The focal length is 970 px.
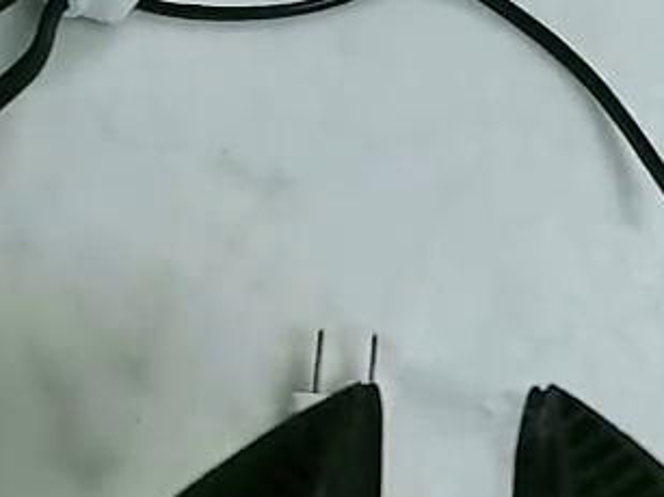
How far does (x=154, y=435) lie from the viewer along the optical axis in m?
0.231

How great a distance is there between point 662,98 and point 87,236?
0.160m

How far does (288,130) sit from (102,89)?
49 millimetres

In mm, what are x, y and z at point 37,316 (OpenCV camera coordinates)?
(-69, 16, 241)

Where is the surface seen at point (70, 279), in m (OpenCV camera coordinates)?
(-0.062, 0.008, 0.245)

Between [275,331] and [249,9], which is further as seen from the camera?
[249,9]

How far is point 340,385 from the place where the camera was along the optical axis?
0.236 metres

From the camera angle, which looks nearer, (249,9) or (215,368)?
(215,368)

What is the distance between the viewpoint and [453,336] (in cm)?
24.2

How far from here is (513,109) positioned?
0.268 meters

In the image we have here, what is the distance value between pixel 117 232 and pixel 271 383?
2.13 inches

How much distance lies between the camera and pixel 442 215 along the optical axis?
0.836ft

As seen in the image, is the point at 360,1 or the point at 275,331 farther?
the point at 360,1

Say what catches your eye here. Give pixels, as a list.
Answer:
- white two-prong plug (306, 400)

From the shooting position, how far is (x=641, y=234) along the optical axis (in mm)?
255

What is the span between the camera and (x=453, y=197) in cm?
25.7

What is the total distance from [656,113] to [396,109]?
0.074 m

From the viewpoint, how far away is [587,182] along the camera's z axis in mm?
260
